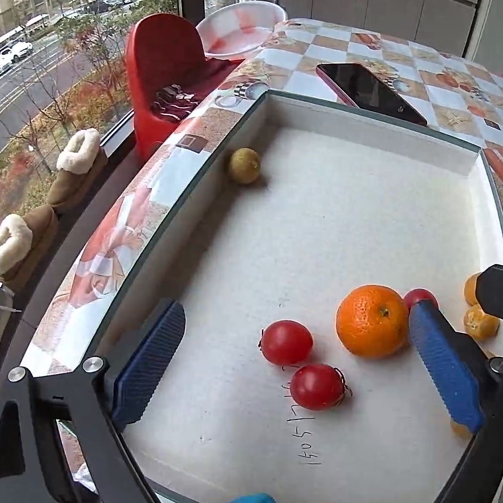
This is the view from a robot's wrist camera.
Could you tell me the width of the small tan fruit seen at (245, 162) in cm? Answer in JSON.
Answer: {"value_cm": 2.3}
What's the distance from my viewpoint to the bowl seen at (234, 30) in cm? Answer in JSON.
Answer: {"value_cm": 115.7}
Work out whether the small tan fruit seen at (245, 162) or the phone is the more distant one. Answer in JSON.
Answer: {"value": "phone"}
